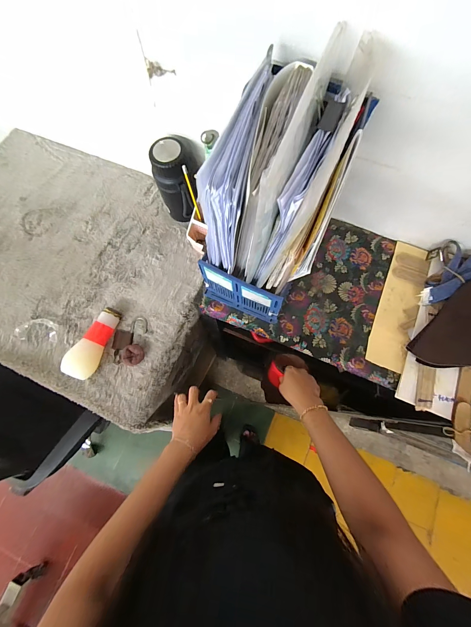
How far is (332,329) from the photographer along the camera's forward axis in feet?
1.90

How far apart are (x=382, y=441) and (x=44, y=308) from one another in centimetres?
145.5

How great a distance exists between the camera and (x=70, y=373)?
613 millimetres

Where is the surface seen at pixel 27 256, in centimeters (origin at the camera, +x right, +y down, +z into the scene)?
(-56.2, -15.5, 73.5)

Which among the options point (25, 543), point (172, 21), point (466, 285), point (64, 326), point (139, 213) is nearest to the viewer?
point (172, 21)

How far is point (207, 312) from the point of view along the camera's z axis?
1.972 feet

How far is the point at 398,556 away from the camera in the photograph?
297 millimetres

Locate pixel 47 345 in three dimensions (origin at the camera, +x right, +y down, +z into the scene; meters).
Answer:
(-0.457, 0.078, 0.661)

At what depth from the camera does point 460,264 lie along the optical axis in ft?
1.89

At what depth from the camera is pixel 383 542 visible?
1.035ft

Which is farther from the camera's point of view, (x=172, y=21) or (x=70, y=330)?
(x=70, y=330)

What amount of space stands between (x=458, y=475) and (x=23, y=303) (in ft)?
5.71

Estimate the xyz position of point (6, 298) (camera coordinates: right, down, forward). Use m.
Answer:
(-0.588, -0.038, 0.698)

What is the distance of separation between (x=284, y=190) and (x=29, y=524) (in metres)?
1.67

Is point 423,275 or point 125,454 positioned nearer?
point 423,275

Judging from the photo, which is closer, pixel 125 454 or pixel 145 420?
pixel 145 420

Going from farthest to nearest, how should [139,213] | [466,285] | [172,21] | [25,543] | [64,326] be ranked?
1. [25,543]
2. [139,213]
3. [64,326]
4. [466,285]
5. [172,21]

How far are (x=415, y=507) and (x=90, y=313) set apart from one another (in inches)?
59.58

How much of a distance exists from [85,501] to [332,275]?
4.591ft

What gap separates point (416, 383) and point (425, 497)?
1049 mm

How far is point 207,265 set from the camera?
49.9 cm

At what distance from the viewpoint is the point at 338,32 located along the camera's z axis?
0.31 metres

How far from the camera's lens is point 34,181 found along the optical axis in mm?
801
